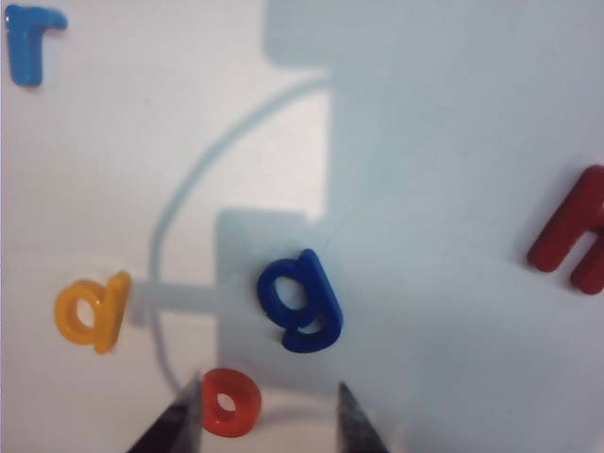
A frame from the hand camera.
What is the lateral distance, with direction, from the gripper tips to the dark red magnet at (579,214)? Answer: 83 millimetres right
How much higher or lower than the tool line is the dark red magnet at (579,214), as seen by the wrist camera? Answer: 22 millimetres up
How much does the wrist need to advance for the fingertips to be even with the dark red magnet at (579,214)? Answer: 42 millimetres
